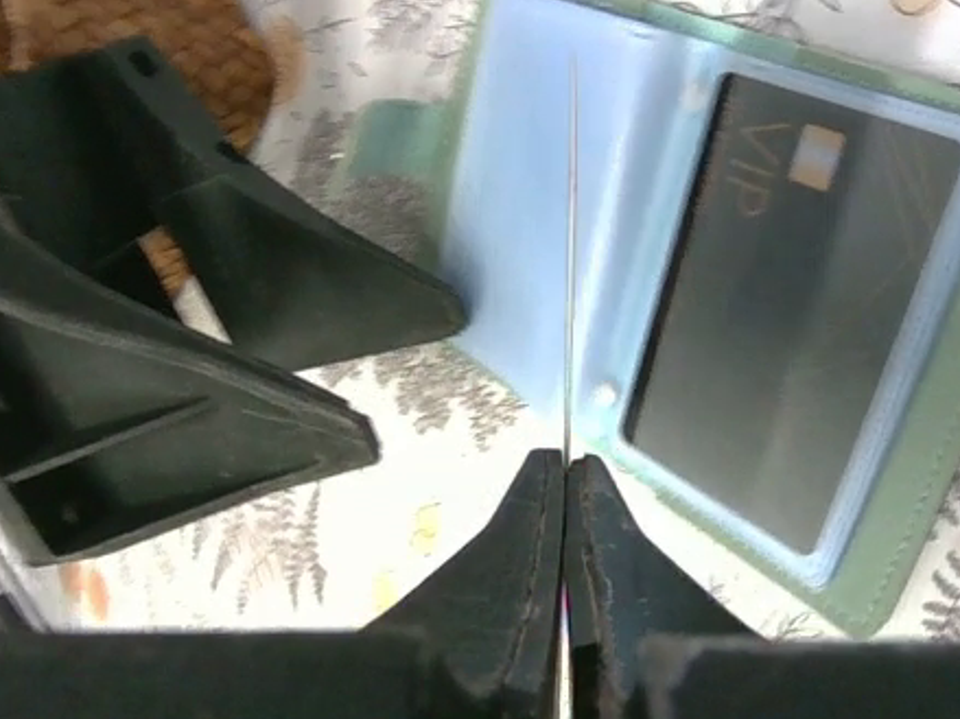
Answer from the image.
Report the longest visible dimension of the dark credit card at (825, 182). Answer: The estimated length of the dark credit card at (825, 182) is 8.4 cm.
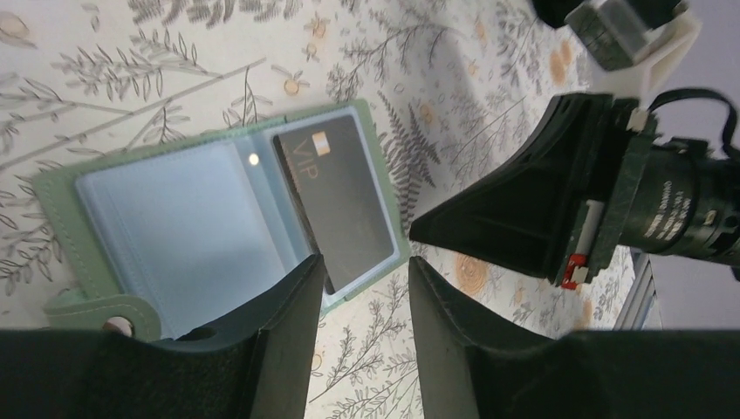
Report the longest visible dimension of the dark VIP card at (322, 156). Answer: The estimated length of the dark VIP card at (322, 156) is 8.5 cm.
